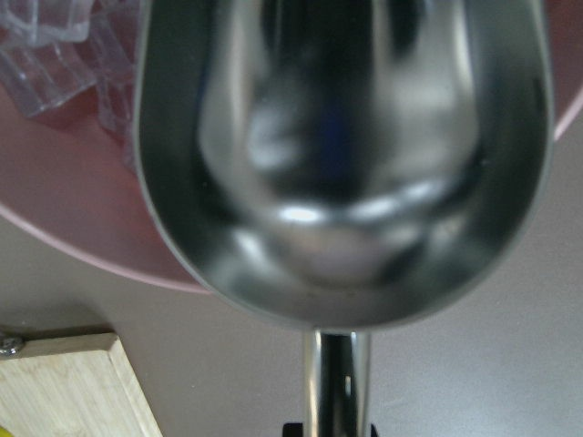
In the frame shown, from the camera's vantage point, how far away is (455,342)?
27.4cm

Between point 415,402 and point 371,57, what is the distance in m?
0.262

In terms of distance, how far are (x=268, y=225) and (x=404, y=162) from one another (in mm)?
41

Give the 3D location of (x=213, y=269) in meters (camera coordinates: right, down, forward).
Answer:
(-0.021, 0.014, 0.112)

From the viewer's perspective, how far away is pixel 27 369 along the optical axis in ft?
0.850

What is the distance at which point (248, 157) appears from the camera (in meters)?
0.118

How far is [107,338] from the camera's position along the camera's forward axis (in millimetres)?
262

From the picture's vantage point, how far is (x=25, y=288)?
0.832 ft

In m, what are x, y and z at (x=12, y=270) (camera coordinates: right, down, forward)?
(-0.166, 0.032, 0.248)

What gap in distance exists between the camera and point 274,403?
0.298 m

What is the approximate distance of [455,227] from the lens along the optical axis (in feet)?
0.382

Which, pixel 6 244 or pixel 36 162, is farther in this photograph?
pixel 6 244

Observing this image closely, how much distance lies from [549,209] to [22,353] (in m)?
0.321

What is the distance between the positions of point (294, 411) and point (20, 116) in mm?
254

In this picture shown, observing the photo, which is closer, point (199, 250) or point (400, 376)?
point (199, 250)

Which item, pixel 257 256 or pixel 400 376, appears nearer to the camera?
pixel 257 256

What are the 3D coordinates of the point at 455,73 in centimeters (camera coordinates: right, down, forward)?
(4.4, -3.9, 11.4)

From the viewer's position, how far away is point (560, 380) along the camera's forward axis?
0.949ft

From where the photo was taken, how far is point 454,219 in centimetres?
11.7

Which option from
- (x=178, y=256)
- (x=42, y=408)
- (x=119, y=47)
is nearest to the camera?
(x=178, y=256)

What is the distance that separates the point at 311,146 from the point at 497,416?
288 millimetres

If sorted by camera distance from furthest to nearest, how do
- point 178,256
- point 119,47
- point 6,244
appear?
point 6,244 > point 119,47 > point 178,256

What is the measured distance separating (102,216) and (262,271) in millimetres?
74
